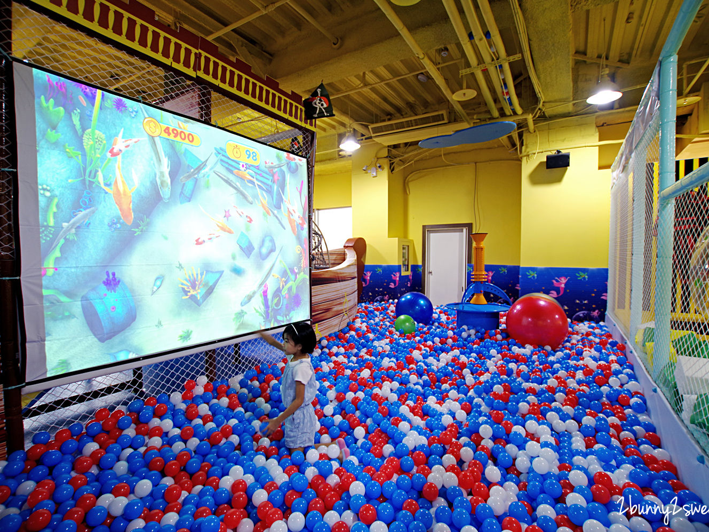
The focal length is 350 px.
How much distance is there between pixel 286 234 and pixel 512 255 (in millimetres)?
4959

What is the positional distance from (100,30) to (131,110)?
18.0 inches

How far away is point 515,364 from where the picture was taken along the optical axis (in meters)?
3.35

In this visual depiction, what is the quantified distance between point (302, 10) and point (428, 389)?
13.1 feet

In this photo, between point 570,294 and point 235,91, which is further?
point 570,294

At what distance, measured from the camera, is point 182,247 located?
2.39m

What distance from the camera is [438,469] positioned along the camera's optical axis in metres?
1.82

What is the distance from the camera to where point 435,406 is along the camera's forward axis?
2576 mm

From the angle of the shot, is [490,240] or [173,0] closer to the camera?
[173,0]

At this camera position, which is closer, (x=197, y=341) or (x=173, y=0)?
(x=197, y=341)

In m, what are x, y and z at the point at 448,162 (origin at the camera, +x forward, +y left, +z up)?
(7.15, -1.91, 2.10)

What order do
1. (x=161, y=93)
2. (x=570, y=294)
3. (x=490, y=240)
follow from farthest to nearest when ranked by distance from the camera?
(x=490, y=240)
(x=570, y=294)
(x=161, y=93)

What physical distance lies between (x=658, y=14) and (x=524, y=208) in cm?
273

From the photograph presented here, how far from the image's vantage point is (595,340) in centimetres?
410

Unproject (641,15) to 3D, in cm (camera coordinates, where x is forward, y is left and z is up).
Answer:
(393, -317, 277)

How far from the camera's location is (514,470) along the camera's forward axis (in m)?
1.91

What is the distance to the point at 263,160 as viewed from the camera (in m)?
3.01

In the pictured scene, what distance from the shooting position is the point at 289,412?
1.96 m

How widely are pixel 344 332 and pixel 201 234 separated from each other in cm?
255

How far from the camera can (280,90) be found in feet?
10.7

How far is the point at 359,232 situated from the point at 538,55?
14.7 ft

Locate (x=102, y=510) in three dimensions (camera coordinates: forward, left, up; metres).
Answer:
(1.49, 1.08, -1.04)

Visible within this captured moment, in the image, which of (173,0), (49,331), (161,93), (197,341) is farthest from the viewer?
(173,0)
